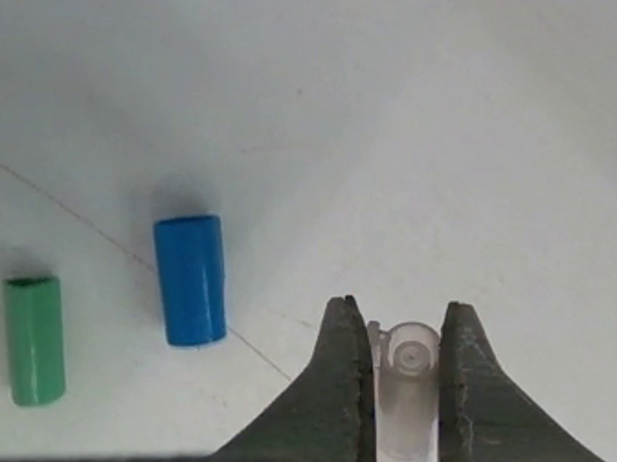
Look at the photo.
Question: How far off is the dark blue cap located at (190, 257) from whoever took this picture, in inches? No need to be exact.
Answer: ~7 inches

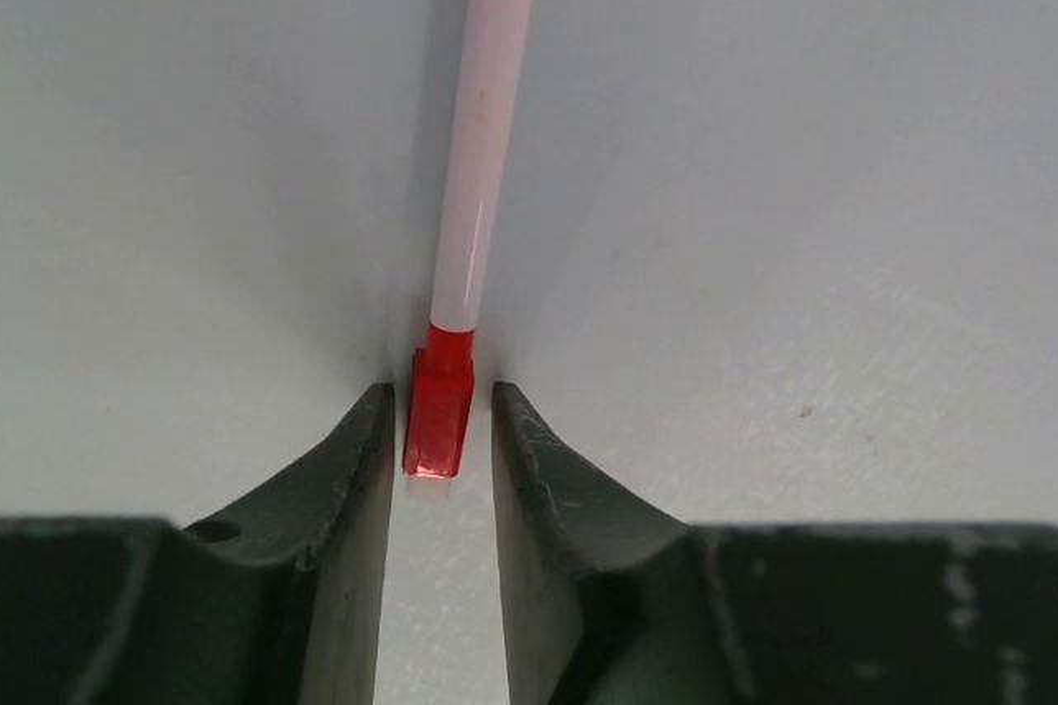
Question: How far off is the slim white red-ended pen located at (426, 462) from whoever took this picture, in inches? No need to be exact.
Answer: ~6 inches

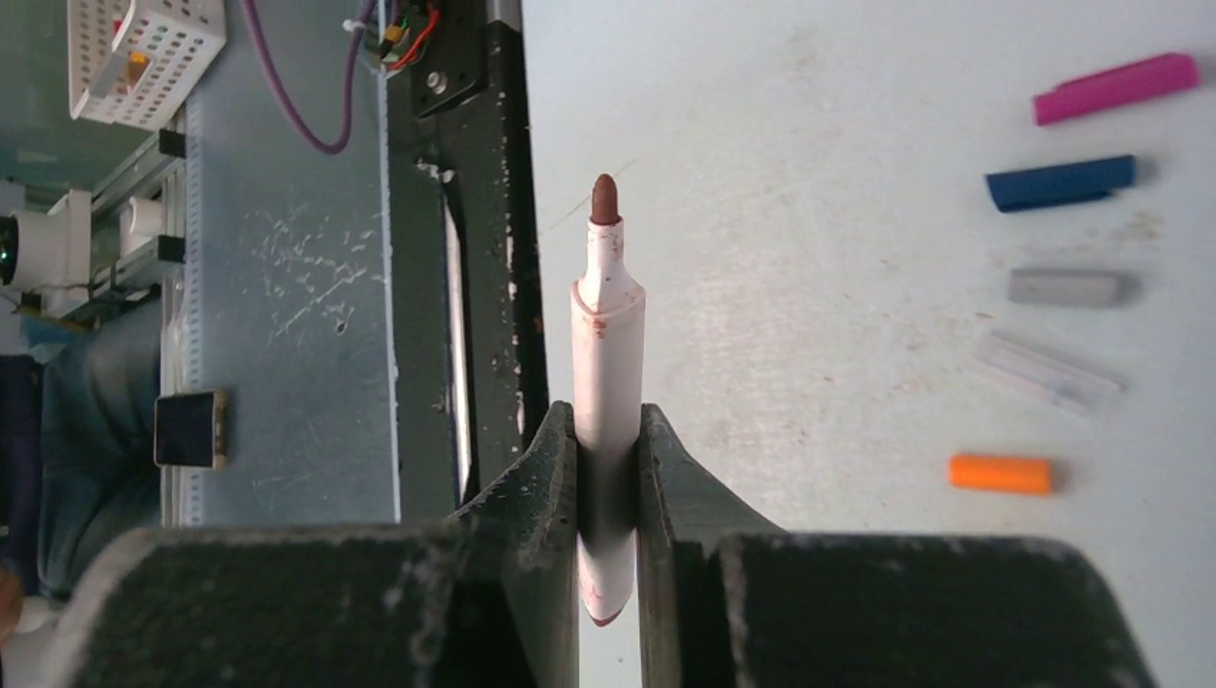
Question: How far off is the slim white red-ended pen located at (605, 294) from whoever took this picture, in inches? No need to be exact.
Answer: ~4 inches

